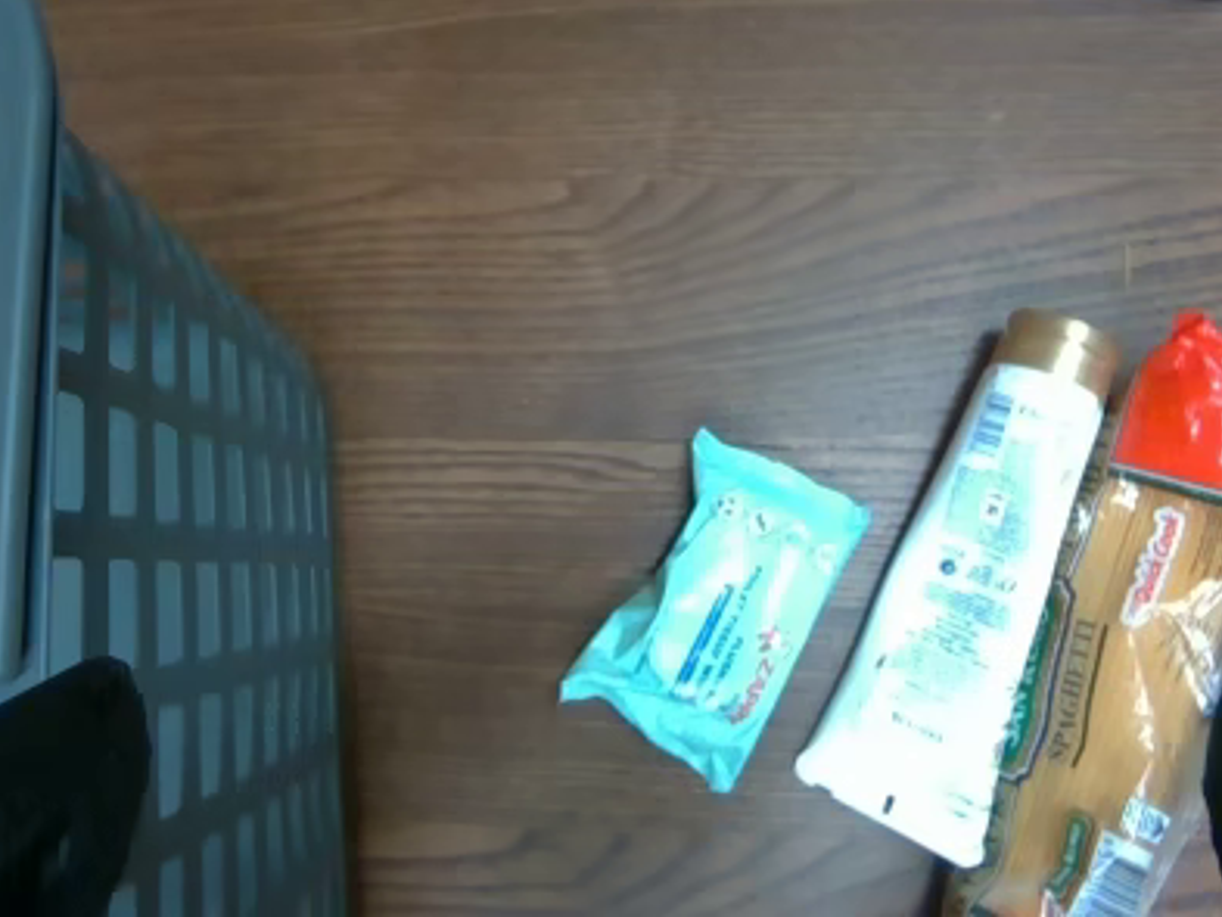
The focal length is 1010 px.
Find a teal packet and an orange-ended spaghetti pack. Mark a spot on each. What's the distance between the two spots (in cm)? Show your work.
Teal packet: at (688, 657), depth ≈ 39.9 cm
Orange-ended spaghetti pack: at (1158, 592), depth ≈ 37.6 cm
Difference across the image ≈ 17.8 cm
Depth difference = 39.9 - 37.6 = 2.3 cm
Straight-line distance = sqrt(difference across the image^2 + depth difference^2) = sqrt(17.8^2 + 2.3^2) = 17.9 cm
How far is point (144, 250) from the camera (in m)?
0.27
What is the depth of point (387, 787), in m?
0.43
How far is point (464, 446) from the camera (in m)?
0.45
